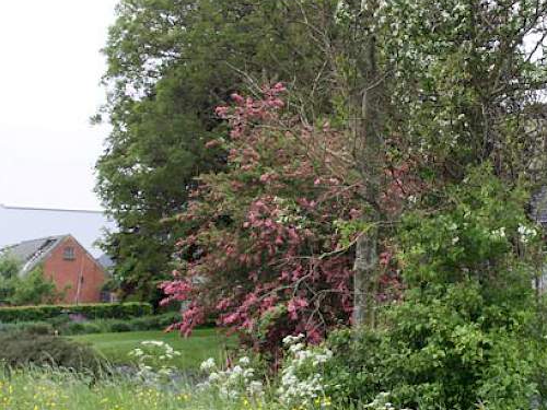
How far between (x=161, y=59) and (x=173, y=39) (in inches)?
70.0

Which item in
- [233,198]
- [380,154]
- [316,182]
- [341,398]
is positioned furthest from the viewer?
[233,198]

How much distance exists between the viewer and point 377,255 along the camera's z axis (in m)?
13.3

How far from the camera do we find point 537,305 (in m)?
8.89

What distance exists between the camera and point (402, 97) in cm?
1072

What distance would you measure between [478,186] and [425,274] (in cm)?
119

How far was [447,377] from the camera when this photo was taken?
841cm

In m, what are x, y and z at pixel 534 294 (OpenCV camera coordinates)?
(2.66, 0.92, 8.91)

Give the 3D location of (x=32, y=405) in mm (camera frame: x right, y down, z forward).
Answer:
(-2369, 1984, 9148)

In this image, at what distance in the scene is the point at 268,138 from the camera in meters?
16.1

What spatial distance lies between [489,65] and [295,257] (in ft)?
18.0

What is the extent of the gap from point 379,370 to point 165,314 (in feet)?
99.1

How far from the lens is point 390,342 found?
8.76 metres

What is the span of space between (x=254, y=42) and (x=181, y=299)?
37.5 feet

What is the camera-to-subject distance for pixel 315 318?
1532 centimetres

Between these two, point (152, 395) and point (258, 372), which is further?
point (258, 372)

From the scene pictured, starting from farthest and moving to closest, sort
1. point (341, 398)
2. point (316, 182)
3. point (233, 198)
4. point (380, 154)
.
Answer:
point (233, 198) > point (316, 182) > point (380, 154) > point (341, 398)

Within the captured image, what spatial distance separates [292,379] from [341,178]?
360 centimetres

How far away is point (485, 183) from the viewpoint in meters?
9.16

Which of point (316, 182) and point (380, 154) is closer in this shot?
point (380, 154)

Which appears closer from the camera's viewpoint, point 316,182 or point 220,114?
point 316,182

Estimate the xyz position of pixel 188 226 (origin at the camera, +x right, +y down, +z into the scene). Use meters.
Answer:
(-2.31, 0.61, 25.06)

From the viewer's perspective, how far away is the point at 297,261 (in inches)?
609
